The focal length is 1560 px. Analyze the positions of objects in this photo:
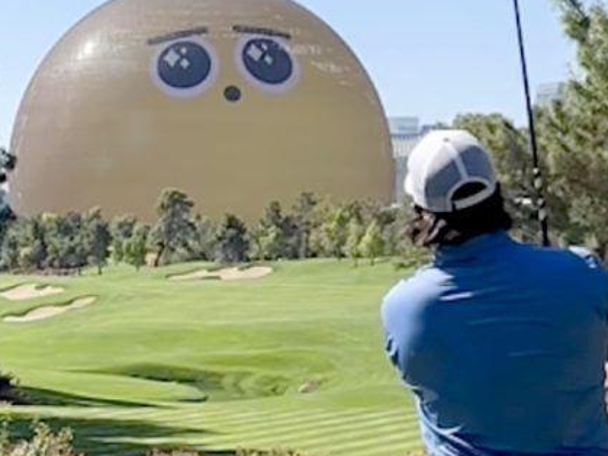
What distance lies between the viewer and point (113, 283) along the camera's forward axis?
79326 millimetres

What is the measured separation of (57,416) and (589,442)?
32698 millimetres

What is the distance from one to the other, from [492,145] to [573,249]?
3926 centimetres

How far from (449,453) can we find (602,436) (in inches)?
14.5

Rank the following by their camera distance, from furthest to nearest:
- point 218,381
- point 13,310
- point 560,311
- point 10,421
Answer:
point 13,310 → point 218,381 → point 10,421 → point 560,311

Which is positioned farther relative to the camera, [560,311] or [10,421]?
[10,421]

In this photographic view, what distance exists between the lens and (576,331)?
3.59 m

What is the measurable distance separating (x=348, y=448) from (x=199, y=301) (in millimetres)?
45970

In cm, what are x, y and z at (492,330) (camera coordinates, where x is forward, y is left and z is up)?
(359, -44, -24)

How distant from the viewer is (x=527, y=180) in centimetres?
3980

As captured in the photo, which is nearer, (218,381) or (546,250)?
(546,250)

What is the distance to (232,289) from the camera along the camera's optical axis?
7667 cm

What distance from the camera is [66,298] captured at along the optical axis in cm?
7410

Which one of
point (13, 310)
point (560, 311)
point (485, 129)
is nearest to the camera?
point (560, 311)

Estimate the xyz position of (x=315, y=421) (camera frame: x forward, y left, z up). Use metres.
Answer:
(31.38, -0.24, -3.92)

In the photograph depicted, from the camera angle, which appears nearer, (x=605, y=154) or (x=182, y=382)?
(x=605, y=154)

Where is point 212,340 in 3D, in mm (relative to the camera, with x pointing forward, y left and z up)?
(58406, 3436, -4226)

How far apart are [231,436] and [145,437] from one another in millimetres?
1658

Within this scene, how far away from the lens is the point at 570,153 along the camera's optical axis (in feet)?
119

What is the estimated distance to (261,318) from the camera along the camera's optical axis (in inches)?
2484

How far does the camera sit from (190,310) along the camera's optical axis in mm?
67936

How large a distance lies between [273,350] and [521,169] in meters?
16.1

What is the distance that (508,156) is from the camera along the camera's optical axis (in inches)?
1690
